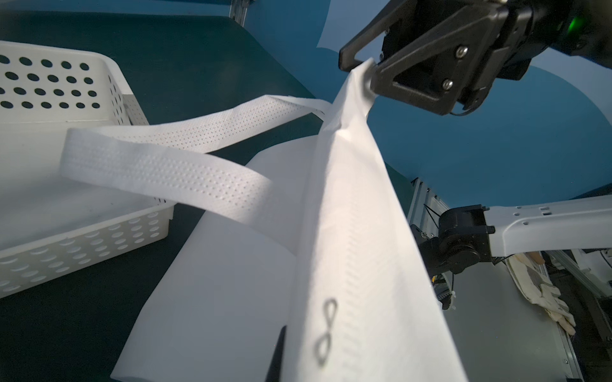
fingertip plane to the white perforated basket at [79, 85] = 21.9cm
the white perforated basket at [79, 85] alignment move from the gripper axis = left: 25.9cm, up: 9.1cm
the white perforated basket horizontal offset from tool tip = left: 25.9cm
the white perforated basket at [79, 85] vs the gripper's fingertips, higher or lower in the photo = higher
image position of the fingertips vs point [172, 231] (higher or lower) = lower
